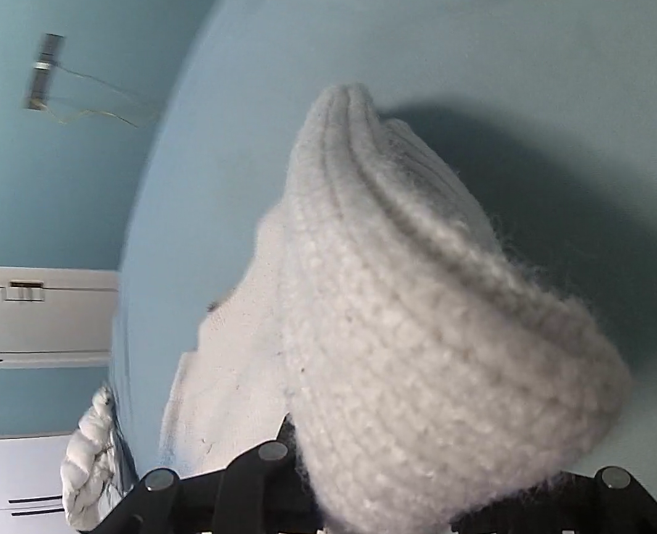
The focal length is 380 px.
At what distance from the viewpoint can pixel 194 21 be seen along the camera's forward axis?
1.522 metres

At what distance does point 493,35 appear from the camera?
178 millimetres

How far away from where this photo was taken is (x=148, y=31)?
1448 mm

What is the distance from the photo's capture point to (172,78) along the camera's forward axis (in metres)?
1.690
